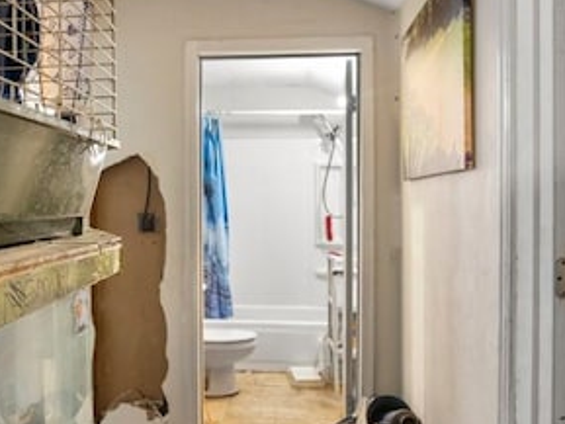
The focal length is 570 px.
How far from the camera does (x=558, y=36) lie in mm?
1341

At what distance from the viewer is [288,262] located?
15.9ft

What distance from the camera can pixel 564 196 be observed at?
52.9 inches

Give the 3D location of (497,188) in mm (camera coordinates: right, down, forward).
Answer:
(498, -55, 1411)

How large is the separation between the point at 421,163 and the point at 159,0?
1.42 meters

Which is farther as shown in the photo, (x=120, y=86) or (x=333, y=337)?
(x=333, y=337)

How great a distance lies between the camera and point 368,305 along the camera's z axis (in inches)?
104

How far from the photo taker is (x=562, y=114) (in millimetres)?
1343

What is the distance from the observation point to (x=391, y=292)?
2670 mm

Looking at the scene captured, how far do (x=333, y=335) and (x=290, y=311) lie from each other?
0.92m

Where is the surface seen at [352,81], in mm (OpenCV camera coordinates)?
(334, -646, 2875)

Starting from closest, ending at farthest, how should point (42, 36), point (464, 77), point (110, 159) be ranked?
point (42, 36), point (464, 77), point (110, 159)

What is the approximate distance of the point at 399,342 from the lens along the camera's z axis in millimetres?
2649

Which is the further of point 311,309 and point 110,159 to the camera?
point 311,309

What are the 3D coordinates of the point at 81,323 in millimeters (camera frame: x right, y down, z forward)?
(-413, 228, 1132)

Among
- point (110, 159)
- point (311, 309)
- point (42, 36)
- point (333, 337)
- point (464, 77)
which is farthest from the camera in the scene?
point (311, 309)

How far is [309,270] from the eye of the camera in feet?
15.9

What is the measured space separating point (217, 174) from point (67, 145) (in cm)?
347

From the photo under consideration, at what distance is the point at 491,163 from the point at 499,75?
210mm

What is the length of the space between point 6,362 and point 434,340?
1.53 metres

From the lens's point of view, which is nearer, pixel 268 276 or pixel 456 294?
pixel 456 294

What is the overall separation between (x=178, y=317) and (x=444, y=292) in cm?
125

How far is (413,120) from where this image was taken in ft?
7.38
